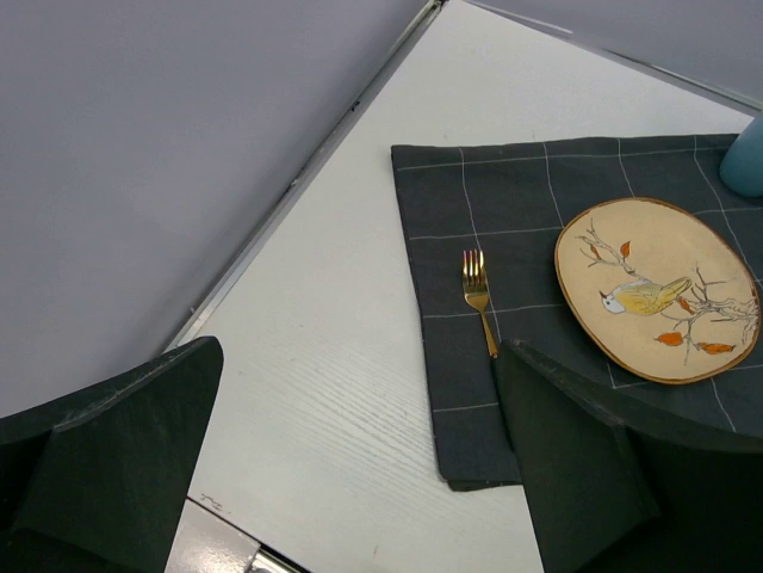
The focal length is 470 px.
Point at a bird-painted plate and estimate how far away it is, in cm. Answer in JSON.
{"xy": [658, 289], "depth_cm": 46.2}
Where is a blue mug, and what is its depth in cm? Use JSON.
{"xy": [743, 161], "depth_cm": 50.8}
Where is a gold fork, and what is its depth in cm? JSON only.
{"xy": [475, 275], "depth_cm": 46.4}
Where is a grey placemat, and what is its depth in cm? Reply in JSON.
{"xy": [504, 199], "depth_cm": 50.8}
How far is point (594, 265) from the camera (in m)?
0.470
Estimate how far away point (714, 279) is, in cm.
46.7
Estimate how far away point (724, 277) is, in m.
0.465
